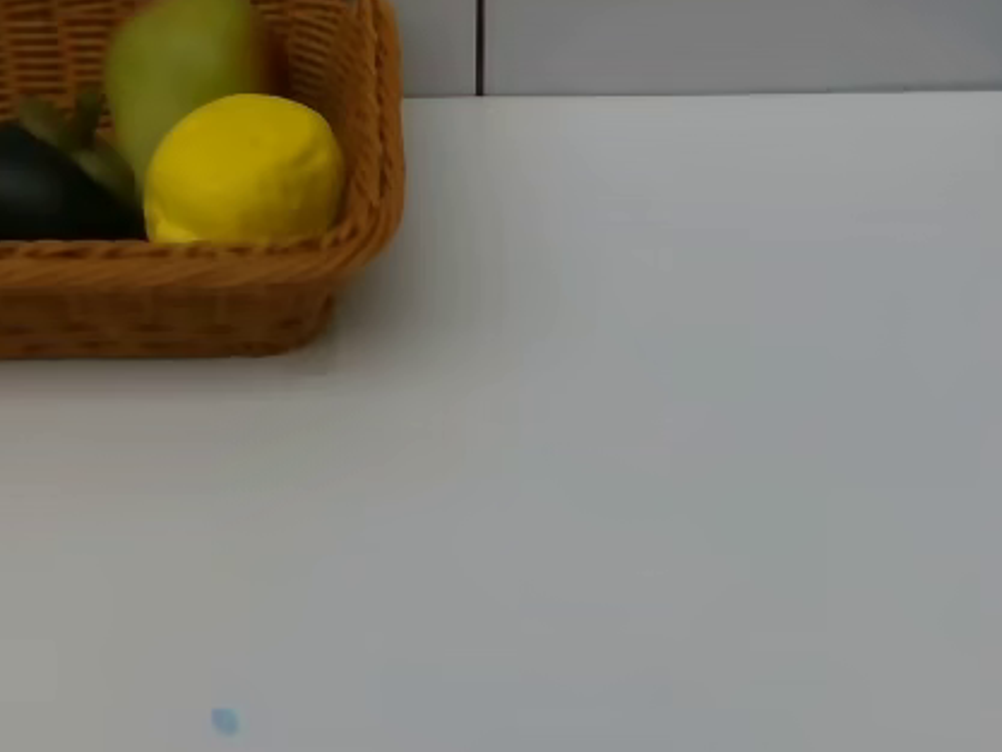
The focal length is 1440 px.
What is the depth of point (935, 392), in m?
0.544
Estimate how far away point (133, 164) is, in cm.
54.5
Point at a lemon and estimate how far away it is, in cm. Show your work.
Location: (248, 166)
Edges: (150, 168), (342, 168)
Apparent span = 342 − 150 = 192 px
Real span ≈ 6.7 cm
Distance = focal length × real span / apparent span = 1440 × 6.7 / 192 = 50.2 cm
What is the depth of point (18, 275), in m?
0.471
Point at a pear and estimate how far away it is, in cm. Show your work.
Location: (186, 54)
Edges: (114, 117), (252, 13)
Apparent span = √((252 − 114)² + (117 − 13)²) = 173 px
Real span ≈ 6.6 cm
Distance = focal length × real span / apparent span = 1440 × 6.6 / 173 = 54.9 cm
